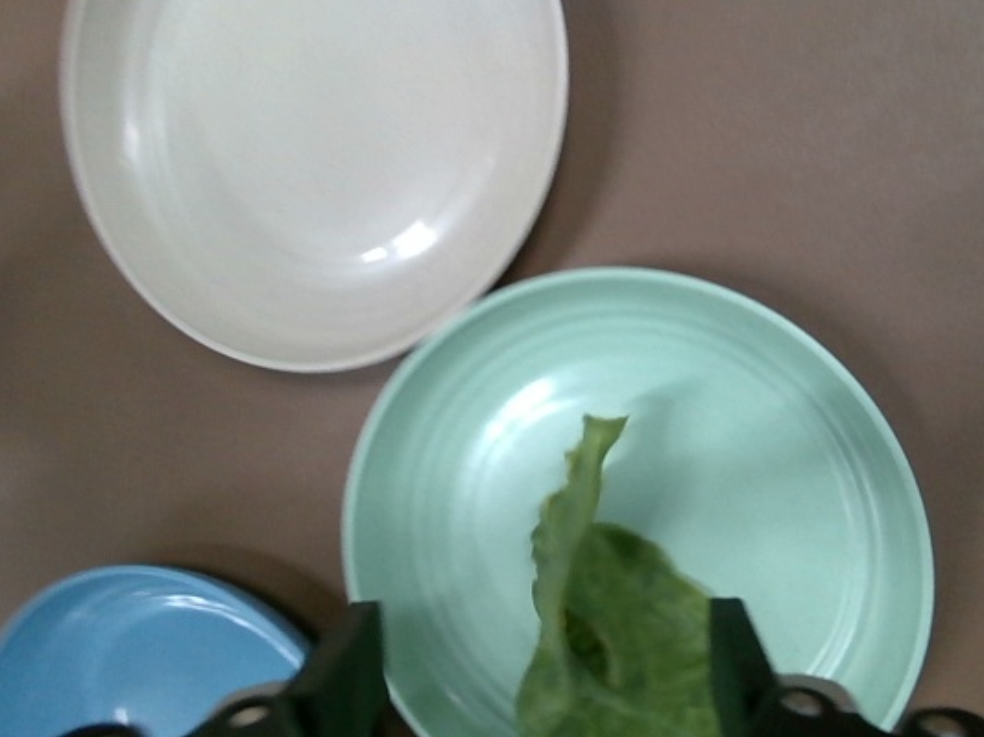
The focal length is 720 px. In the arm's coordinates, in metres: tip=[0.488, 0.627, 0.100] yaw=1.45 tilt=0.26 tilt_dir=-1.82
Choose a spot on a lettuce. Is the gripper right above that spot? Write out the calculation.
Lettuce: at (610, 654)
Going straight down, the gripper lands at: (622, 516)
Offset right in the image ≈ 0.002 m
Offset up in the image ≈ -0.034 m
Image right, in the arm's axes = (cos(yaw), sin(yaw)) = (cos(1.45), sin(1.45)) = (0.121, 0.993)
Image up, in the arm's axes = (-sin(yaw), cos(yaw)) = (-0.993, 0.121)
Move = offset right · image right + offset up · image up = 0.002 · (0.121, 0.993) + (-0.034) · (-0.993, 0.121) = (0.034, -0.002) m
Target = tip + move = (0.488, 0.627) + (0.034, -0.002) = (0.522, 0.625) m
Distance to move = √(0.034² + (-0.002)²) = 0.034 m
Lined up (within 0.02 m)? 0.034 ≥ 0.02, so no
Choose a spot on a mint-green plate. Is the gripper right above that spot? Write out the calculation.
Mint-green plate: at (813, 451)
Going straight down, the gripper lands at: (622, 516)
Offset right in the image ≈ 0.062 m
Offset up in the image ≈ 0.025 m
Image right, in the arm's axes = (cos(yaw), sin(yaw)) = (cos(1.45), sin(1.45)) = (0.121, 0.993)
Image up, in the arm's axes = (-sin(yaw), cos(yaw)) = (-0.993, 0.121)
Move = offset right · image right + offset up · image up = 0.062 · (0.121, 0.993) + 0.025 · (-0.993, 0.121) = (-0.017, 0.065) m
Target = tip + move = (0.488, 0.627) + (-0.017, 0.065) = (0.471, 0.692) m
Distance to move = √((-0.017)² + 0.065²) = 0.067 m
Lined up (within 0.02 m)? 0.067 ≥ 0.02, so no
